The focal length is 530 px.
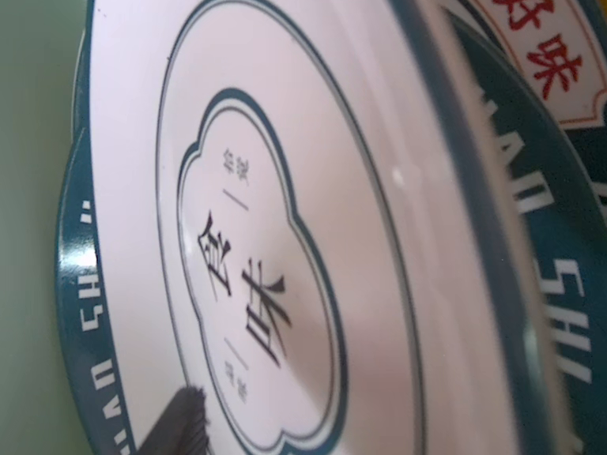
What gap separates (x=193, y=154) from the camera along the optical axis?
12.4 cm

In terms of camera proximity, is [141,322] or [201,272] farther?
[141,322]

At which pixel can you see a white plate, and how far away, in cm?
[258, 151], 9.9 cm

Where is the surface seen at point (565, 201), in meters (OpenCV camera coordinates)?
(0.050, -0.005, 0.102)

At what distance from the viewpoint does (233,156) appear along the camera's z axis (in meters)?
0.108

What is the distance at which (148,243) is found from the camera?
156mm

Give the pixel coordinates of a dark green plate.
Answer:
(514,3)

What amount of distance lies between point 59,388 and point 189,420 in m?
0.137

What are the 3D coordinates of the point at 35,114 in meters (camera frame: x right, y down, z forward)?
(-0.102, -0.041, 0.200)

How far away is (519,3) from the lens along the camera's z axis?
0.374 ft

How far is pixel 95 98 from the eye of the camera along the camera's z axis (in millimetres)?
159

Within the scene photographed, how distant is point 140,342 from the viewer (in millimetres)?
173

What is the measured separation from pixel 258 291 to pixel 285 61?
0.047 m

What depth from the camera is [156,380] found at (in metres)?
0.168

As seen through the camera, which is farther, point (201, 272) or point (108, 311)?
point (108, 311)

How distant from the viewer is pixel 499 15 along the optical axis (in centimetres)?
11.7

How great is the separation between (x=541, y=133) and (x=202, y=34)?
7.0 cm

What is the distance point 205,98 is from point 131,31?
1.50 inches

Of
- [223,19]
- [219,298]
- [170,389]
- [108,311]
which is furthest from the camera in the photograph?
[108,311]
